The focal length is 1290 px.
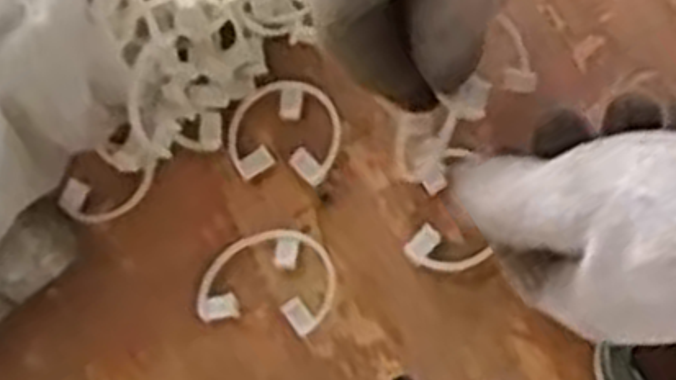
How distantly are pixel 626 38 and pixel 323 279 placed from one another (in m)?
0.155

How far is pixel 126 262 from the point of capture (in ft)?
1.662

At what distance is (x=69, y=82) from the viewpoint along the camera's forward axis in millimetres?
443

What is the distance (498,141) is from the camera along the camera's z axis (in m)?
0.506

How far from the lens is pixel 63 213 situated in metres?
0.493

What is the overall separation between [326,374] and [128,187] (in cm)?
10.6

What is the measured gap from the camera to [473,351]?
0.484 m

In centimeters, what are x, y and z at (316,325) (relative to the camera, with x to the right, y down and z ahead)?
(-0.8, 5.1, 49.0)

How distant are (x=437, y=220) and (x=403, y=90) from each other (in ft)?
0.234

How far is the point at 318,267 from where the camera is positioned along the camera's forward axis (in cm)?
49.3

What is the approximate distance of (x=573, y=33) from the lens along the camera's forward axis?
515mm

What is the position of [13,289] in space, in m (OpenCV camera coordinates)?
(-0.118, 0.037, 0.486)

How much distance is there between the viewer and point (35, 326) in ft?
1.655

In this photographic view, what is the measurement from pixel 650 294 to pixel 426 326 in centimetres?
12.9

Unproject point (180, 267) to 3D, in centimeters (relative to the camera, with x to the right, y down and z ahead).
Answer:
(-6.0, 3.0, 50.3)

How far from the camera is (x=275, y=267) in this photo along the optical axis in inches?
19.54

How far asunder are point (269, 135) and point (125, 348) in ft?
0.324
